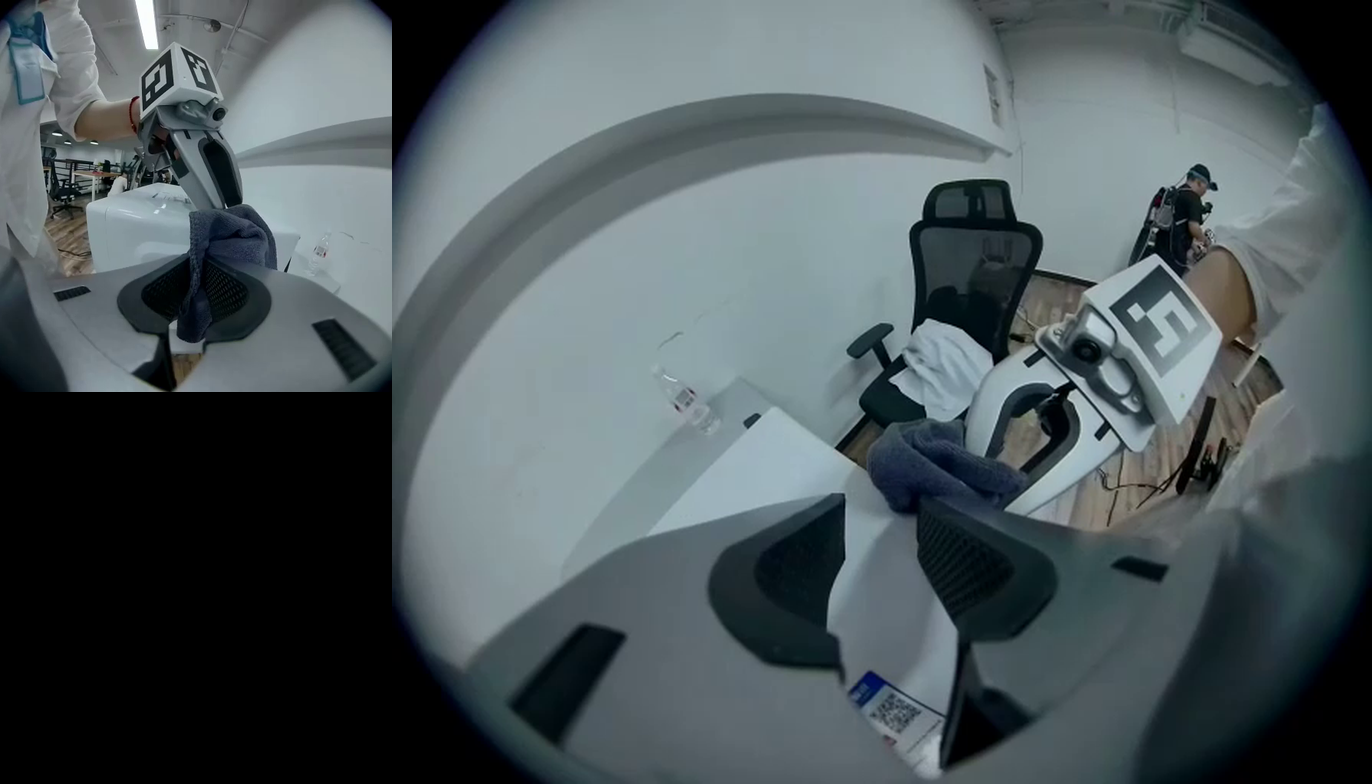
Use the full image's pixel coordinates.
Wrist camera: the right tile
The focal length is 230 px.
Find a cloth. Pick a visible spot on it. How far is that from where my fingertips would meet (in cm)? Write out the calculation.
Where the fingertips would meet: pixel (897, 495), depth ≈ 11.0 cm
Cloth: pixel (936, 458), depth ≈ 11.9 cm
Forward = object depth - fingertip depth = 11.9 - 11.0 = 0.9 cm
Right of the fingertips ≈ 2.2 cm
Down from the fingertips ≈ -1.7 cm
Straight-line distance = √(forward² + right² + down²) = √(0.9² + 2.2² + (-1.7)²) = 2.9 cm
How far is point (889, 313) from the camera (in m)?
1.199
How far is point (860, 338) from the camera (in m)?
0.931
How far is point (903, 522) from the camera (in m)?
0.118
